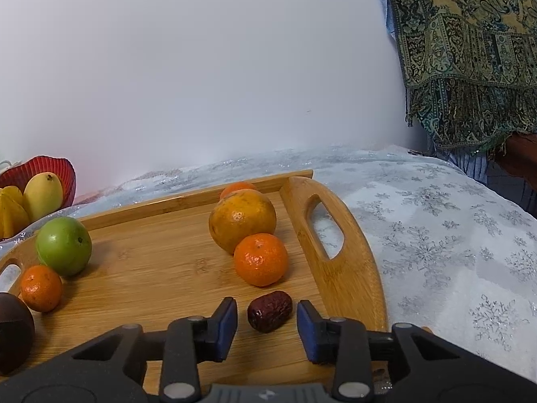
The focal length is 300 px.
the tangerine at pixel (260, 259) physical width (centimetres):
3.6
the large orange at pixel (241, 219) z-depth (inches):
8.4
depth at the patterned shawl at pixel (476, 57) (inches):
17.3
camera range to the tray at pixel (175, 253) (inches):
10.1
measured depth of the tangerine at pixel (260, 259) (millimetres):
192
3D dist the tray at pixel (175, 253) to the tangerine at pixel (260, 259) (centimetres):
10.1
